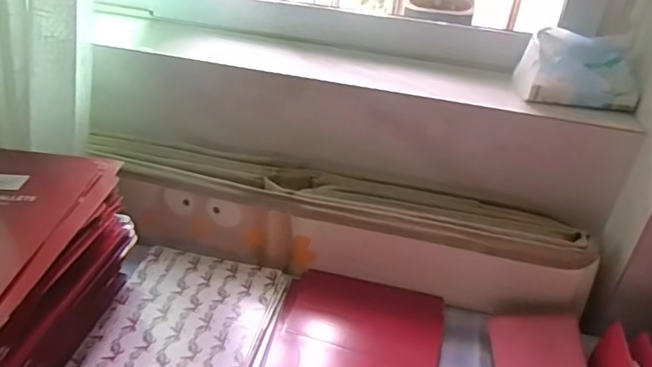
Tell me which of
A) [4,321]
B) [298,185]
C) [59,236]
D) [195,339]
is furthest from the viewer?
[298,185]

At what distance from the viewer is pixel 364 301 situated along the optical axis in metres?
0.66

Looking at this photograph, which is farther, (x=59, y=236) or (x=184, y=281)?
(x=184, y=281)

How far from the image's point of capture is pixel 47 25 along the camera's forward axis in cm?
58.7

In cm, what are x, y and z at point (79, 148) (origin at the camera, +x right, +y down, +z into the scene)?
(-31.2, -4.5, 67.7)

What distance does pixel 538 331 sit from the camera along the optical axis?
22.74 inches

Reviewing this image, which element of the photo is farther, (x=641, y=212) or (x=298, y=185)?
(x=298, y=185)

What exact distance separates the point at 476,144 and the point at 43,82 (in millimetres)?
733

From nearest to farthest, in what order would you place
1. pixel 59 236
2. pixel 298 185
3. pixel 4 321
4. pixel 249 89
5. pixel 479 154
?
pixel 4 321 < pixel 59 236 < pixel 298 185 < pixel 249 89 < pixel 479 154

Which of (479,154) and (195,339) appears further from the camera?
(479,154)

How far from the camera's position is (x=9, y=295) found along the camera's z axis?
1.411ft

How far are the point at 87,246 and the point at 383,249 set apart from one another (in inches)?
13.34

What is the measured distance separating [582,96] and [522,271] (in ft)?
0.72

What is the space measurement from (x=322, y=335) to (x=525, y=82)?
0.39 metres

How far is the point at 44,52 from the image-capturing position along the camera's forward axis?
59.6 centimetres

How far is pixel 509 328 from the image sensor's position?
1.920 ft

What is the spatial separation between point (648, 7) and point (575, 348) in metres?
0.43

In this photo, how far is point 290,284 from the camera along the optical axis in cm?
66.9

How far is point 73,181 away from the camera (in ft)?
1.84

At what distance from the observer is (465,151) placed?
1.03 m

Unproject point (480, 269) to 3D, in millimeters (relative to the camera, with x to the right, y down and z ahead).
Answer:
(185, 103, 643)

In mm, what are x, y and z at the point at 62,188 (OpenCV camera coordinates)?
(-273, 5, 553)

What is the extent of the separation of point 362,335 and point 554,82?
373 millimetres
